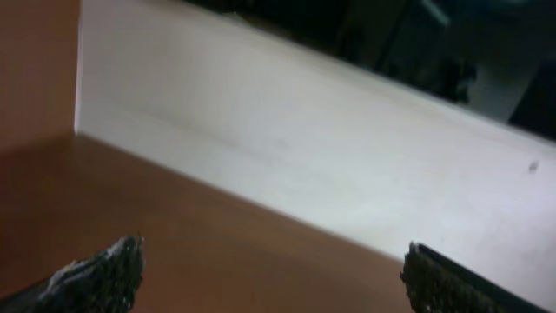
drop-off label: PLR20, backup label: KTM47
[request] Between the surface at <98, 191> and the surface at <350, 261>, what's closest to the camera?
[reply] The surface at <98, 191> is in front.
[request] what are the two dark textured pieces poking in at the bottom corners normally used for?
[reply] gripping objects
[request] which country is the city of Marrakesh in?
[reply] Marrakesh is in Morocco.
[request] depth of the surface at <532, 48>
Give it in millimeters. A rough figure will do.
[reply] The depth is 551 mm.
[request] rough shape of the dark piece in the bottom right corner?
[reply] tapered wedge
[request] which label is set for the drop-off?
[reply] The drop-off label is PLR20.
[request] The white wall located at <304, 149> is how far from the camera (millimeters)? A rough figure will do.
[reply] Roughly 675 mm from the viewpoint.
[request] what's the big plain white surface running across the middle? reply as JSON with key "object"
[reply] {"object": "wall or panel"}
